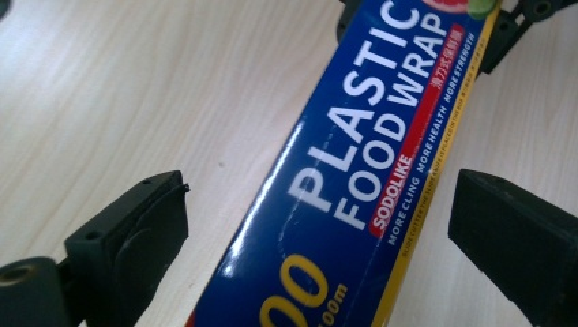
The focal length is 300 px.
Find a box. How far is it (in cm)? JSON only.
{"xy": [355, 169], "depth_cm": 9.7}
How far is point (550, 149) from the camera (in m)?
0.220
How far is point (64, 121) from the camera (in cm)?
21.3
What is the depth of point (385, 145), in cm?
9.9
